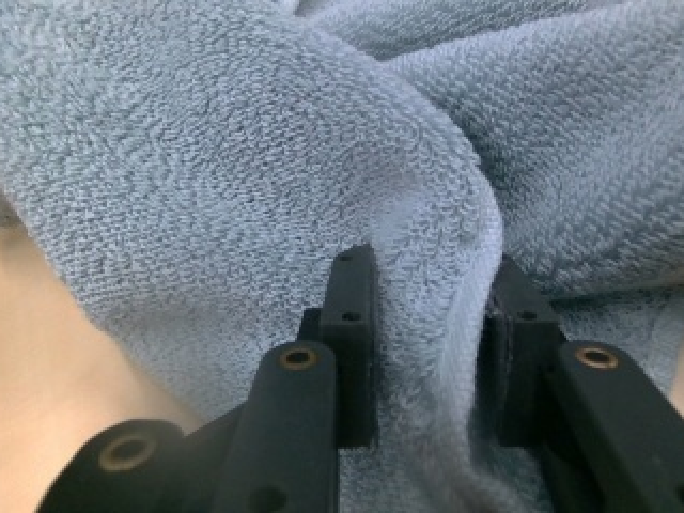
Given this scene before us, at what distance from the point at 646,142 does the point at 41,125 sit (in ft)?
0.46

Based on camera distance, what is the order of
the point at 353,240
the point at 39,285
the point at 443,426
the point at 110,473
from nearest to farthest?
the point at 110,473 < the point at 443,426 < the point at 353,240 < the point at 39,285

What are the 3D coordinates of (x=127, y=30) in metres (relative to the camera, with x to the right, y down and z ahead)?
(-0.049, -0.052, 0.110)

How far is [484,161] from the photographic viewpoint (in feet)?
0.40

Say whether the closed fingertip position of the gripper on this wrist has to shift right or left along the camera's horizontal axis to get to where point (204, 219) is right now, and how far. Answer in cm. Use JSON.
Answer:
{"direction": "left", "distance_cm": 5.3}

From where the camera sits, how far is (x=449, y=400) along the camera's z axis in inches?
3.24

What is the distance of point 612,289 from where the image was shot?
107mm

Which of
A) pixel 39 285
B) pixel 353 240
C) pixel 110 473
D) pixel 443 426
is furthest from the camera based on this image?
pixel 39 285

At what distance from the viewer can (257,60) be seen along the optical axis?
108 mm

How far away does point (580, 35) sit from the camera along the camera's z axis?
100mm

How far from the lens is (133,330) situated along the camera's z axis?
0.13 m

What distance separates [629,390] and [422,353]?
38 mm

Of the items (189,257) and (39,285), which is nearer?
(189,257)

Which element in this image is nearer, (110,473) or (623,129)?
(110,473)

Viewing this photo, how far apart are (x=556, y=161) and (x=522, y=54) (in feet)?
0.09

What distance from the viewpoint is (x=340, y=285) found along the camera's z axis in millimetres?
91

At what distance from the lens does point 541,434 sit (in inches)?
3.02

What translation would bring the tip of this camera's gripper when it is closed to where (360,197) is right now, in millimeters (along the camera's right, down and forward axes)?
(-13, -21, 5)

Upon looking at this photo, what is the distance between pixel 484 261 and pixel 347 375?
3.6 cm

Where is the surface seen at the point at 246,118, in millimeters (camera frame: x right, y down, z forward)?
(-23, -33, 115)

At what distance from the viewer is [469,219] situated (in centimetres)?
9.9

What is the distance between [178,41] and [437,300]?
83mm

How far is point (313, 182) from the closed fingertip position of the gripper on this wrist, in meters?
0.04

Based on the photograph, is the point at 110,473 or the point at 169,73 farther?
the point at 169,73

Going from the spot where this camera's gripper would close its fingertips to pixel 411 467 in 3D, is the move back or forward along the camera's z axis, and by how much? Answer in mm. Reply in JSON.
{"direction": "back", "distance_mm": 25}

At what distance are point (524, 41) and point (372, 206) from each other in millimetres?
55

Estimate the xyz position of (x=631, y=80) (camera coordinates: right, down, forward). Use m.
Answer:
(0.062, -0.038, 0.095)
